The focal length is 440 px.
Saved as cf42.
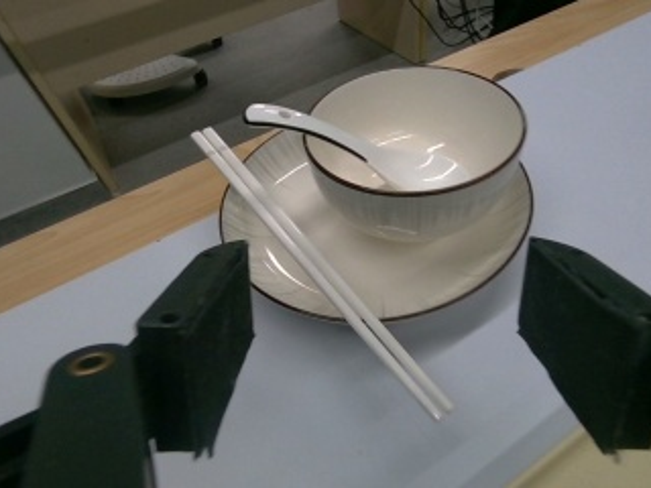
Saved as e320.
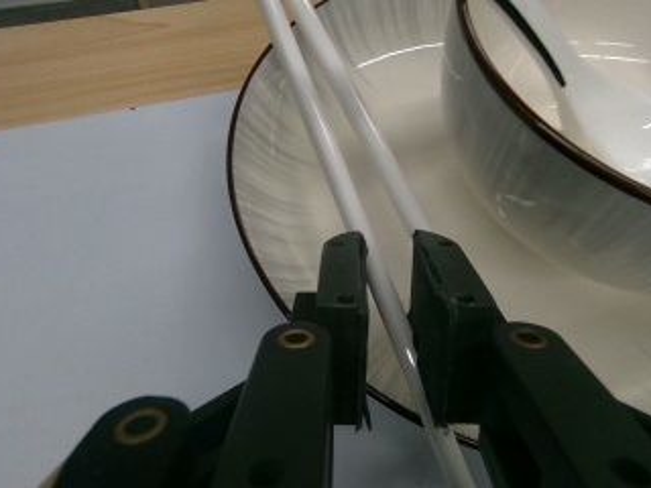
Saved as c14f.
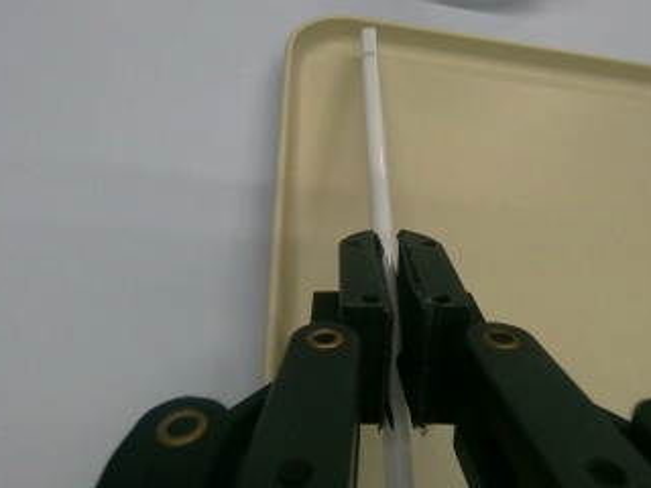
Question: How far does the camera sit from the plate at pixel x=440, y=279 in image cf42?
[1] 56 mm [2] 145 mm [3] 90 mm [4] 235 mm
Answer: [4] 235 mm

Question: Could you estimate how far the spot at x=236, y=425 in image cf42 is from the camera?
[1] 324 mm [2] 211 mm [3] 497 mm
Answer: [2] 211 mm

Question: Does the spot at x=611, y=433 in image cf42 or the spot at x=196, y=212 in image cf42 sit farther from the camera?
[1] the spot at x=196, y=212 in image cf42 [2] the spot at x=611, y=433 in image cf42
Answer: [1] the spot at x=196, y=212 in image cf42

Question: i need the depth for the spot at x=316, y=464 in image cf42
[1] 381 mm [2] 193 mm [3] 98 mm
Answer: [2] 193 mm

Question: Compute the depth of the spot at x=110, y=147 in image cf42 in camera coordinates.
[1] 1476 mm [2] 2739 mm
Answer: [1] 1476 mm

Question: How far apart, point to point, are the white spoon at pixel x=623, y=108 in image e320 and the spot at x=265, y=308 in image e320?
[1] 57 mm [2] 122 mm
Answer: [2] 122 mm

